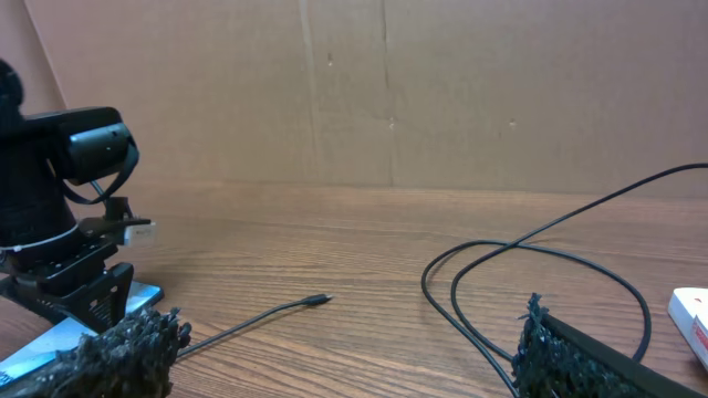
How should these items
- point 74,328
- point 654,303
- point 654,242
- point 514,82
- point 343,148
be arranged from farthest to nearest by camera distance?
point 343,148
point 514,82
point 654,242
point 74,328
point 654,303

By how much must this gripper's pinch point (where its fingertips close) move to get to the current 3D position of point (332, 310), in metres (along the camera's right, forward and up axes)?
(-0.019, 0.285, -0.085)

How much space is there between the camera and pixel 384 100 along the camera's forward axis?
23.88 inches

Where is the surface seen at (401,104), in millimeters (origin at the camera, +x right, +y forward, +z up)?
(84, 599, 155)

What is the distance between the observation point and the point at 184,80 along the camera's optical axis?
2.399ft

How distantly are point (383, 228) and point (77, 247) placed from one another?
35.9 cm

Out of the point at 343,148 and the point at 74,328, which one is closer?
the point at 74,328

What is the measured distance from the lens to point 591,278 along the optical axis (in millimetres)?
380

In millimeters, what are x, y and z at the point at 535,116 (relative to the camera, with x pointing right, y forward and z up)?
(278, 536, 121)

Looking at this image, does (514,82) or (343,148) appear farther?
(343,148)

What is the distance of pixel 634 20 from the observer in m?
0.454

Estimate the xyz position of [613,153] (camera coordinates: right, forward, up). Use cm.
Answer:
(38.4, 52.0, 6.5)

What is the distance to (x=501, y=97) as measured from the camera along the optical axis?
1.782 feet

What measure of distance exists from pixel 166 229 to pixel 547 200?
0.614m

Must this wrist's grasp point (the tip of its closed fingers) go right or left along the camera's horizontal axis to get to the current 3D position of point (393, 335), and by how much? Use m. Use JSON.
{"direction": "right", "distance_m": 0.040}

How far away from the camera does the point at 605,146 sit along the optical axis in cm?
52.0

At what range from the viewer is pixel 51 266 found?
318mm

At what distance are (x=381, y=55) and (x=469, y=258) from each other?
349 millimetres

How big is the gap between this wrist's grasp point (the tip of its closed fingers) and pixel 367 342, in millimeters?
260

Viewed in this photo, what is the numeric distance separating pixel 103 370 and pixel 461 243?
1.450 feet

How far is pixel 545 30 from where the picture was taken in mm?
490

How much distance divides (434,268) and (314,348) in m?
0.171

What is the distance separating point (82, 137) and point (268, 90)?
15.42 inches

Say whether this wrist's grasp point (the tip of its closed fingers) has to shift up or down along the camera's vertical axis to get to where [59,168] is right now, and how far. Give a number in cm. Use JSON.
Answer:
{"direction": "up", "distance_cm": 6.1}

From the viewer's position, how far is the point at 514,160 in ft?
1.875

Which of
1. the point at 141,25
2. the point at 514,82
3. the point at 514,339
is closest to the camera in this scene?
the point at 514,339

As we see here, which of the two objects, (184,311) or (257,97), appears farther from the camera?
(257,97)
